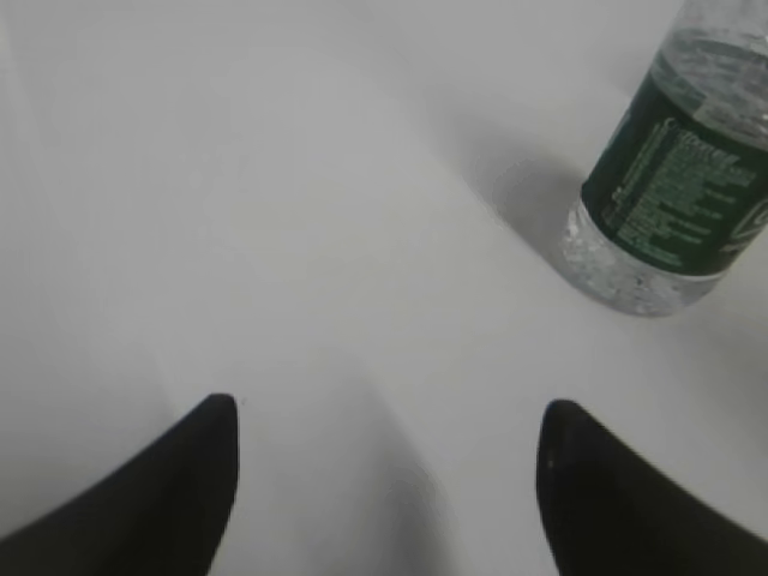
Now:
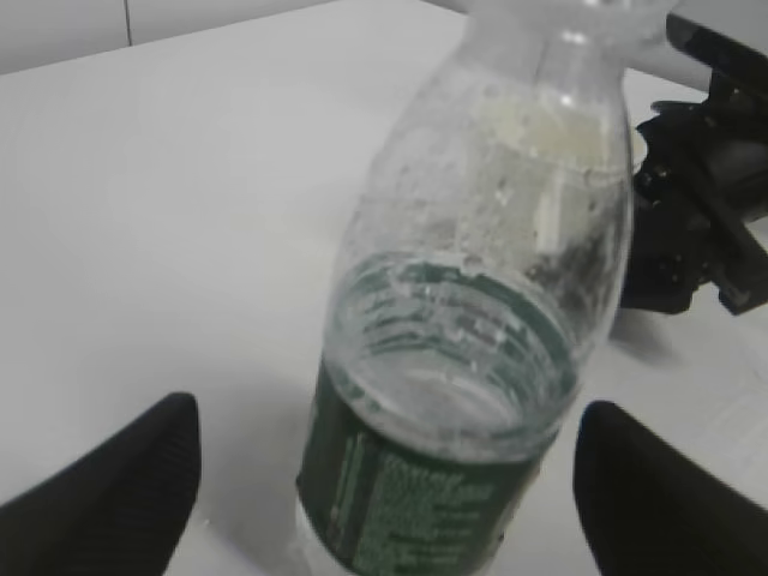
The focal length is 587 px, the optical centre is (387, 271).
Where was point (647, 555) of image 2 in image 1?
on the gripper
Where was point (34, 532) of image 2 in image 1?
on the gripper
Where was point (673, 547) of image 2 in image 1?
on the gripper
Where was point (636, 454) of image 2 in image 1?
on the gripper
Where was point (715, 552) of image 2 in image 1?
on the gripper
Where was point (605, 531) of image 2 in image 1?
on the gripper
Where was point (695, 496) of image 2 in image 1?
on the gripper
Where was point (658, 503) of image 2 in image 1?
on the gripper
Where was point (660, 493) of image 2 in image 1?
on the gripper
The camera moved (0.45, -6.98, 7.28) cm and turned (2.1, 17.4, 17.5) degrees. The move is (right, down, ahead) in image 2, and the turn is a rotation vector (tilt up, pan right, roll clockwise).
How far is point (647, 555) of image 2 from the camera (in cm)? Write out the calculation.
Same point in image 1: it moves with the camera, so can't triangulate
Depth ≈ 9.3 cm
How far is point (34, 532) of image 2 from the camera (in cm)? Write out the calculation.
Same point in image 1: it moves with the camera, so can't triangulate
Depth ≈ 7.0 cm
